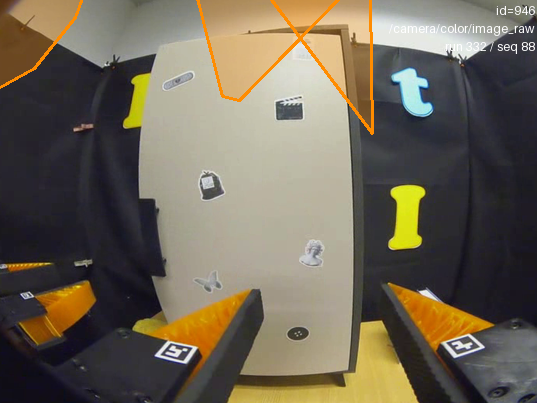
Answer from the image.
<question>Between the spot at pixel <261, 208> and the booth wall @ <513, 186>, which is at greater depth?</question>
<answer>The booth wall @ <513, 186>.</answer>
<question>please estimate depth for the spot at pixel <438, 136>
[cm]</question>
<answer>78.6 cm.</answer>
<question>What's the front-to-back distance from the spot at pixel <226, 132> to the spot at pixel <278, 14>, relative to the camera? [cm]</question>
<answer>59.3 cm.</answer>
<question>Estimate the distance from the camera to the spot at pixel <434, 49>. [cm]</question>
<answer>77.6 cm.</answer>
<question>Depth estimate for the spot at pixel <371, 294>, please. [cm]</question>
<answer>88.2 cm.</answer>
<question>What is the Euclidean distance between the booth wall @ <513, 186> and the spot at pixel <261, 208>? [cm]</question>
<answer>84.7 cm.</answer>
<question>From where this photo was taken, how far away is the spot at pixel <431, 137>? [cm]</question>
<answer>79.2 cm.</answer>
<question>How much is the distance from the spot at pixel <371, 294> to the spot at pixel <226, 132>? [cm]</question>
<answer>89.5 cm.</answer>
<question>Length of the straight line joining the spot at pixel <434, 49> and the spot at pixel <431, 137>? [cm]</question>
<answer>56.1 cm.</answer>
